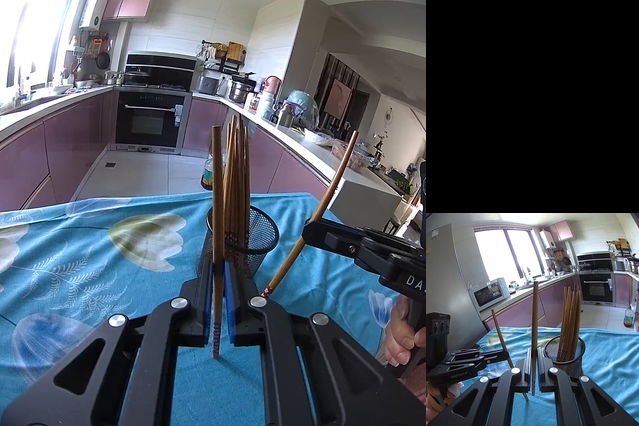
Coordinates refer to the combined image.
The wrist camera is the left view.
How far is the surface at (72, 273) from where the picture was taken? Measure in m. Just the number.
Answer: 0.22
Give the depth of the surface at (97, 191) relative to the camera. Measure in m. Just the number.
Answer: 1.49
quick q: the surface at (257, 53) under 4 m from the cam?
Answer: yes
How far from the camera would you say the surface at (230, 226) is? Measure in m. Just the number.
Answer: 0.25
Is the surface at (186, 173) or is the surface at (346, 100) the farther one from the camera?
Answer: surface at (346, 100)
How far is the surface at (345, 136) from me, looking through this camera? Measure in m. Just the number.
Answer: 2.21
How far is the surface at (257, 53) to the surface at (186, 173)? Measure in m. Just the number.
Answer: 1.73
